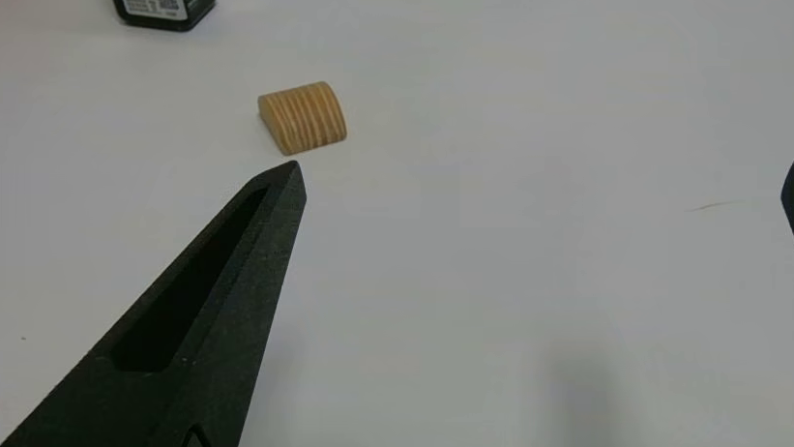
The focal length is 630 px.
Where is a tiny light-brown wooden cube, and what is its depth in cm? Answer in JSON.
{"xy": [300, 110], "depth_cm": 27.9}
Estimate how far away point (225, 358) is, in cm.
8.2
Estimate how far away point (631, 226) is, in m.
0.265
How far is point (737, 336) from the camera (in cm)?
22.9
